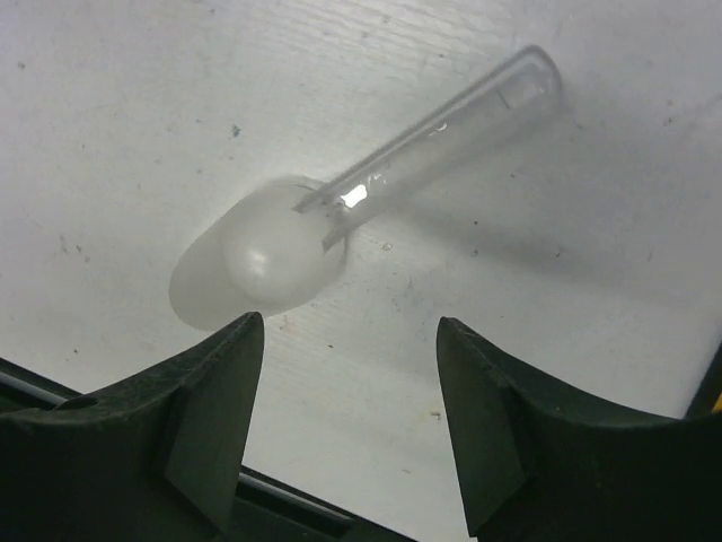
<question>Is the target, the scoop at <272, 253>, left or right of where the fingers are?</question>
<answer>Left, judging by the image.</answer>
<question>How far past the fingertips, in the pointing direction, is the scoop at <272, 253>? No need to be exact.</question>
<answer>About 8 cm, forward only.</answer>
